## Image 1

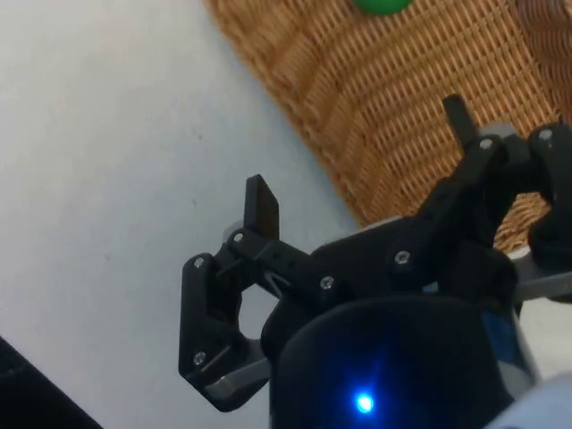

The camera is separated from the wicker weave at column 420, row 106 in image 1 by 16 inches.
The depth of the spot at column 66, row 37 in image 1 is 16 inches.
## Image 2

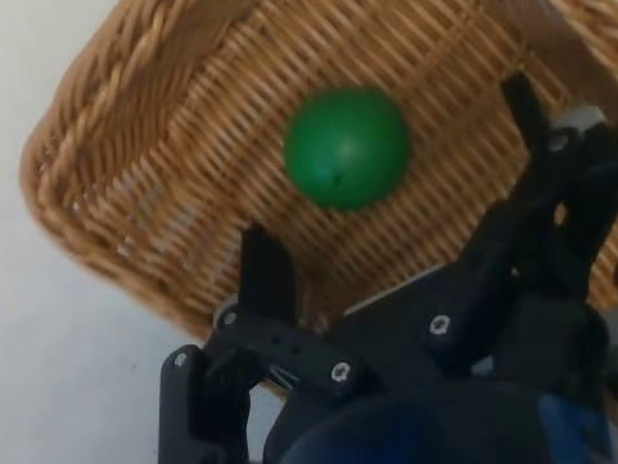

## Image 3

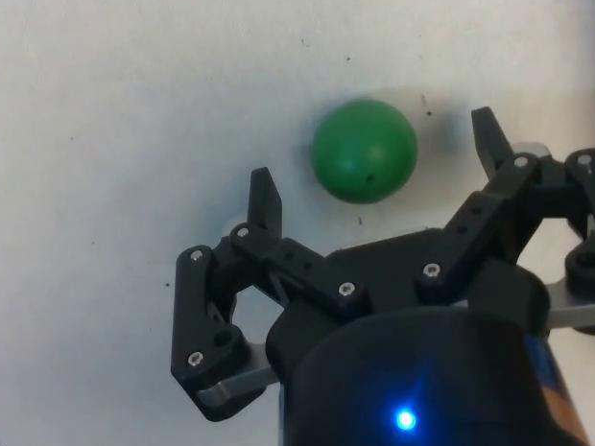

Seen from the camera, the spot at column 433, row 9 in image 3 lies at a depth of 9 inches.
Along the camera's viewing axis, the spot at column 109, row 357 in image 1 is 24 inches out.
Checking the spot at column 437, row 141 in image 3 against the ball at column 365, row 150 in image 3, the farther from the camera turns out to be the spot at column 437, row 141 in image 3.
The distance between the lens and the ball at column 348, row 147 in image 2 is 10 inches.
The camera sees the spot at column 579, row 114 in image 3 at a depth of 10 inches.
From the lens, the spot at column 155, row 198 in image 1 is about 19 inches away.
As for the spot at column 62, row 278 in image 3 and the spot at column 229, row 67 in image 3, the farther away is the spot at column 62, row 278 in image 3.
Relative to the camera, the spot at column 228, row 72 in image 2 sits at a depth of 11 inches.
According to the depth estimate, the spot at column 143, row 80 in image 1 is 16 inches from the camera.
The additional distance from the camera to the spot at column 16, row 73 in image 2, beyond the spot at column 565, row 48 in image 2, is 2 inches.
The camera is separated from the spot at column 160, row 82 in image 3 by 10 inches.
